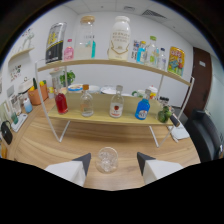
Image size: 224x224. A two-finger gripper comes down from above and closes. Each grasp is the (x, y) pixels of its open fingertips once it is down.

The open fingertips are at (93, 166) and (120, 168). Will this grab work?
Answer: No

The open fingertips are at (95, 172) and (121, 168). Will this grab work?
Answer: No

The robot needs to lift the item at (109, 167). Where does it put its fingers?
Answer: [[94, 160], [120, 162]]

